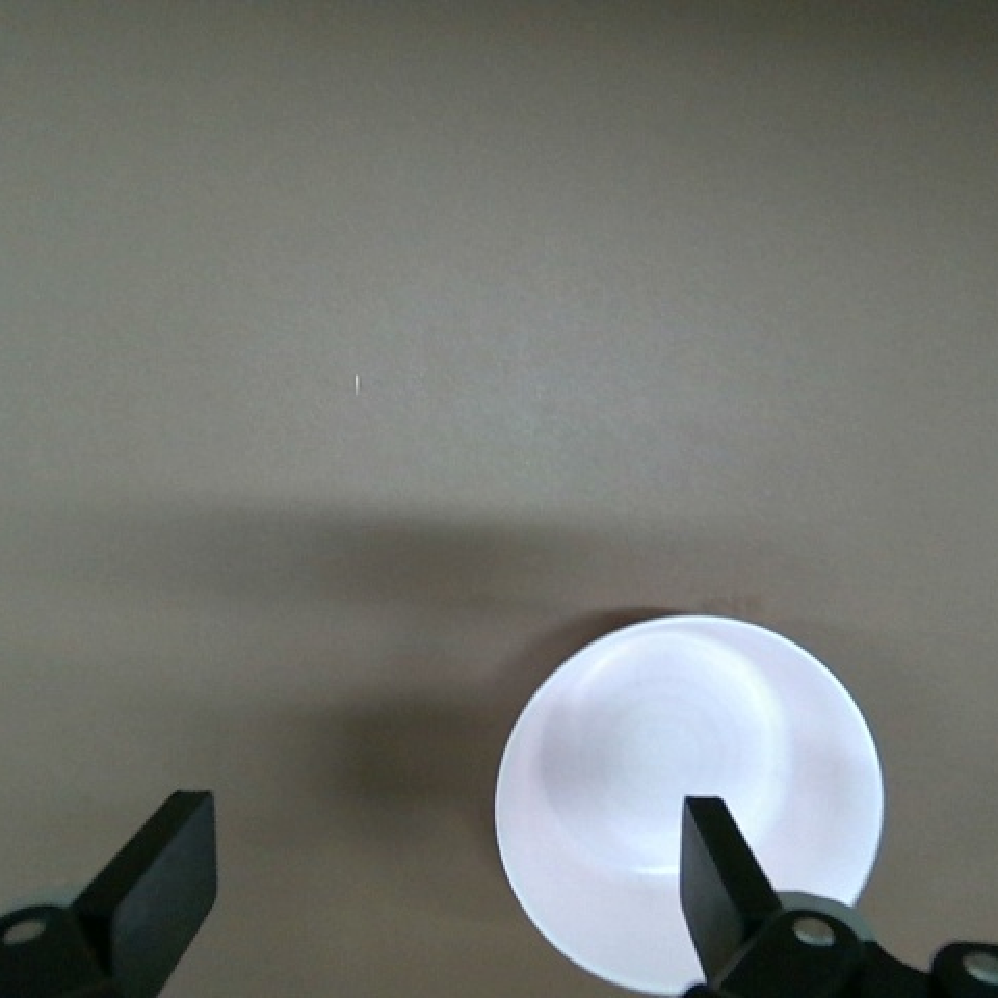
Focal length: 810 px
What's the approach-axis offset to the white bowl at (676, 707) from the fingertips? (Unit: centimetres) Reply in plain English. 12 centimeters.
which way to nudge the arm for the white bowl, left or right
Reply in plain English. Should be right.
